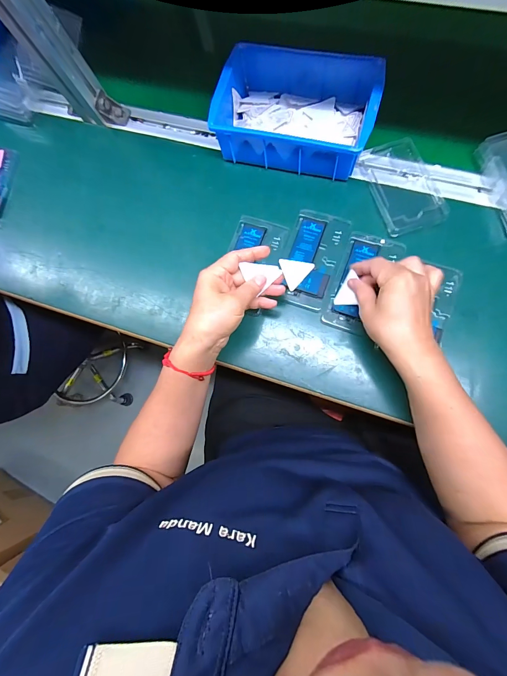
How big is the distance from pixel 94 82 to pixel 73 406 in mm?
1093

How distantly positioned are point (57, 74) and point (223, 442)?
1.861 feet

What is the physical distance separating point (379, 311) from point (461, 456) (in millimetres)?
166

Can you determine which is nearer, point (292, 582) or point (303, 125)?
point (292, 582)

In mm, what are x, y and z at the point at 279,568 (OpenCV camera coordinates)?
(15, 134, 179)

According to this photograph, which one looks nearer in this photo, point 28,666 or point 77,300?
point 28,666

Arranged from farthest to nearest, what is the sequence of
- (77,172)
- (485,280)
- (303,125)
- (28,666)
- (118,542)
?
(77,172), (303,125), (485,280), (118,542), (28,666)

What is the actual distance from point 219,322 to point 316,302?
0.146 metres

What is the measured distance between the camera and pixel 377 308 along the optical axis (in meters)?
0.324

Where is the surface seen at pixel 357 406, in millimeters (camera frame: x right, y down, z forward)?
(131, 87, 388)

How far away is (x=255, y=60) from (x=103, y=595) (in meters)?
0.584

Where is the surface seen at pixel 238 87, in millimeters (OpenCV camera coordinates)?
(-21, -354, 435)

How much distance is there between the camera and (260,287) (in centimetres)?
35.8

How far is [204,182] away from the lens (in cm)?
45.4

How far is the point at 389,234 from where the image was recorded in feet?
1.316

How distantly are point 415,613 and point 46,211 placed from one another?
628 millimetres

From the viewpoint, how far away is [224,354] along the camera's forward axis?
417 mm

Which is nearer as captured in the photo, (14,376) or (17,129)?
(17,129)

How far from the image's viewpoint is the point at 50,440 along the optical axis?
1.202m

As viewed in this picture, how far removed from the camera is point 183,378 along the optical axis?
34.7 centimetres

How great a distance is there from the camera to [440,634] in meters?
0.170

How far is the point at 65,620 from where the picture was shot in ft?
0.543

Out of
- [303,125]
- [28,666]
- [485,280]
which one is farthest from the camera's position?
[303,125]
